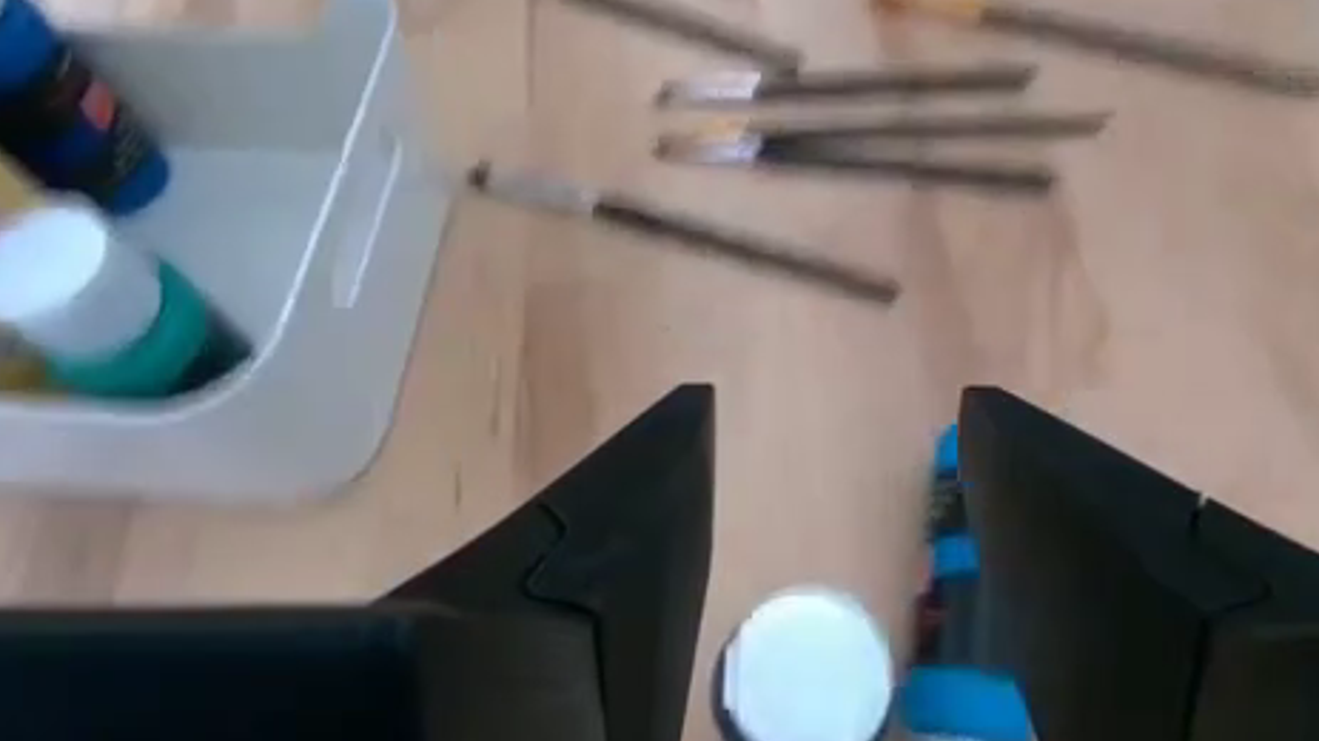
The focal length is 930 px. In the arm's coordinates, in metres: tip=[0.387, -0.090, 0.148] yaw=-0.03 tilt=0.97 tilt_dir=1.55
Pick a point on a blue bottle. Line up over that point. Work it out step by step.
Blue bottle: pixel (964, 716)
Where the gripper would land: (810, 697)
Error right in the image ≈ 0.033 m
Error up in the image ≈ -0.010 m
Image right, in the arm's axes = (cos(yaw), sin(yaw)) = (cos(-0.03), sin(-0.03)) = (1.000, -0.030)
Image up, in the arm's axes = (-sin(yaw), cos(yaw)) = (0.030, 1.000)
Move = error right × image right + error up × image up = 0.033 × (1.000, -0.030) + (-0.010) × (0.030, 1.000) = (0.033, -0.011) m
Target = tip + move = (0.387, -0.090) + (0.033, -0.011) = (0.420, -0.101) m
Length of the move = √(0.033² + (-0.011)²) = 0.035 m
Lined up to begin with (within 0.02 m)? 0.035 ≥ 0.02, so no
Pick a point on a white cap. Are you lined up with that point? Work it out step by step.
White cap: pixel (64, 280)
Where the gripper would land: (810, 697)
Error right in the image ≈ -0.149 m
Error up in the image ≈ 0.057 m
Image right, in the arm's axes = (cos(yaw), sin(yaw)) = (cos(-0.03), sin(-0.03)) = (1.000, -0.030)
Image up, in the arm's axes = (-sin(yaw), cos(yaw)) = (0.030, 1.000)
Move = error right × image right + error up × image up = -0.149 × (1.000, -0.030) + 0.057 × (0.030, 1.000) = (-0.147, 0.061) m
Target = tip + move = (0.387, -0.090) + (-0.147, 0.061) = (0.240, -0.029) m
Length of the move = √((-0.147)² + 0.061²) = 0.159 m
Lined up (within 0.02 m)? 0.159 ≥ 0.02, so no
